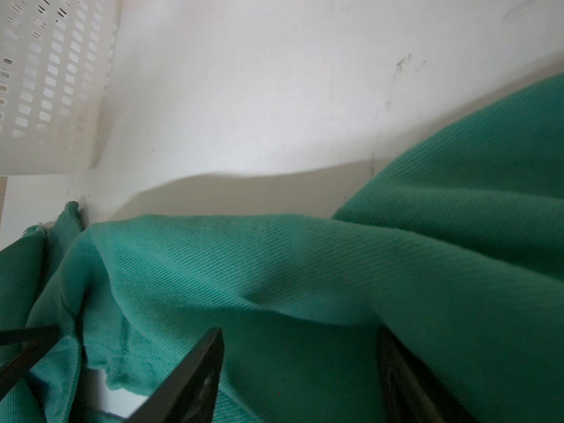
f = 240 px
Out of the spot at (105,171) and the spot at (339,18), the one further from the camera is the spot at (105,171).
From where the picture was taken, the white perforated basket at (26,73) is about 0.22 meters away.
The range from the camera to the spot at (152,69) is 0.23 meters.
